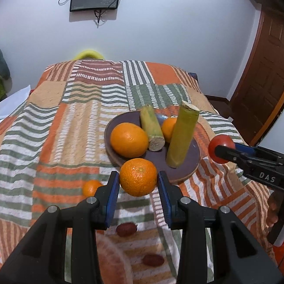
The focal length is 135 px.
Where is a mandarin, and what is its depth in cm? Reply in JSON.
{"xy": [138, 176], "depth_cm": 11.0}
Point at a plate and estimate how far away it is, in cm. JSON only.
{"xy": [185, 172], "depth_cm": 21.9}
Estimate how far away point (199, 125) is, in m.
0.338
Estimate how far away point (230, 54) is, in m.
1.243
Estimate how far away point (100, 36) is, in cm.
88.9
